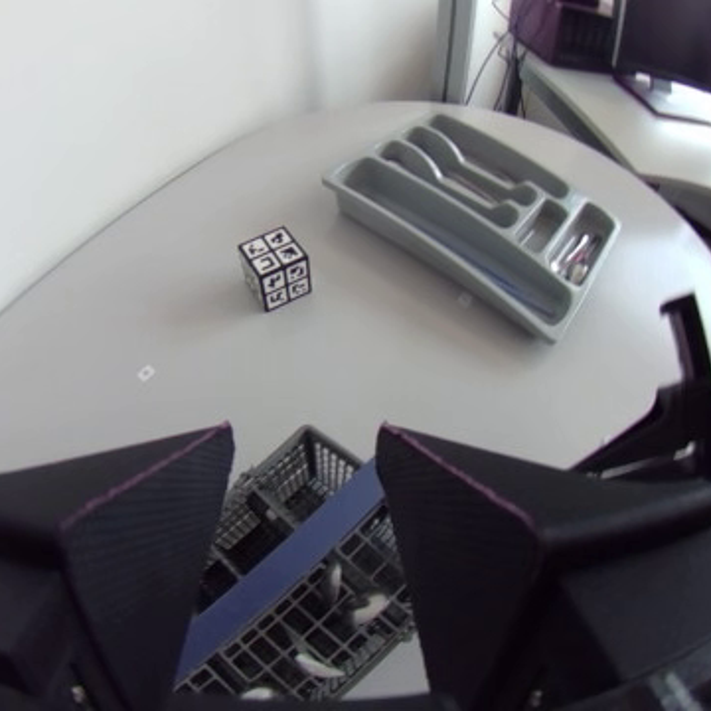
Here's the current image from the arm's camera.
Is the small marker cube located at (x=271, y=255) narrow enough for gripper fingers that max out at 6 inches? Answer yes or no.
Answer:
Yes.
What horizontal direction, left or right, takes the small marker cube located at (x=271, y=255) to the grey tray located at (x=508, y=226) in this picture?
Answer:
Right.
